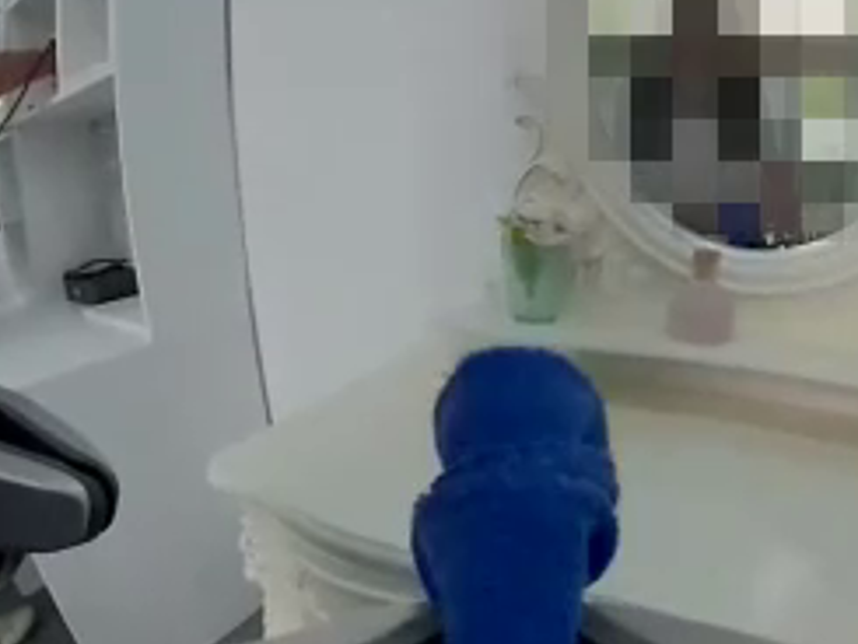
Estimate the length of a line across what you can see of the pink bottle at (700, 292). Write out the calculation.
True span ~ 10.8 cm
Edges: (700, 250), (700, 344)
Span in pixels = 344 - 250 = 94 px
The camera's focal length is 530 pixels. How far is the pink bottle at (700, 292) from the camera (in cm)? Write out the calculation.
Depth = focal length * true span / span in pixels = 530 * 10.8 / 94 = 60.9 cm
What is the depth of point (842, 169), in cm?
55.9
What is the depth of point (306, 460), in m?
0.528
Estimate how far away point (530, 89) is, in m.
0.649
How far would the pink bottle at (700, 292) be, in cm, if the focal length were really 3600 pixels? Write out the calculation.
Depth = focal length * true span / span in pixels = 3600 * 10.8 / 94 = 413.6 cm
